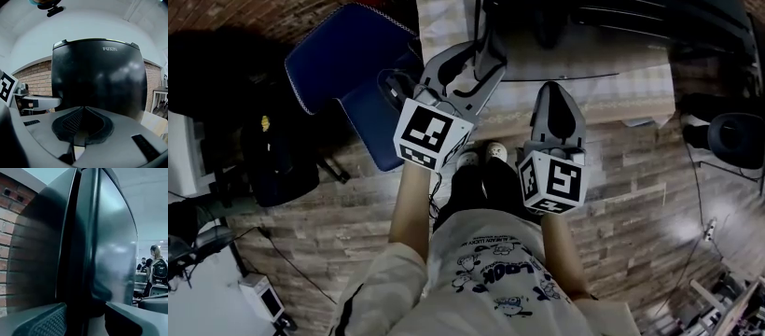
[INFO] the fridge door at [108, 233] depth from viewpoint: 4.3 in
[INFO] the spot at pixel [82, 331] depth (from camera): 3.0 in
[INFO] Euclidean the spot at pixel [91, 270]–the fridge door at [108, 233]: 2.0 in
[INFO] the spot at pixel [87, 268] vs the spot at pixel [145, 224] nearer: The spot at pixel [87, 268]
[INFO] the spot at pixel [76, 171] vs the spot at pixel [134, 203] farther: The spot at pixel [134, 203]
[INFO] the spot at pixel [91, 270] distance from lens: 3.5 in
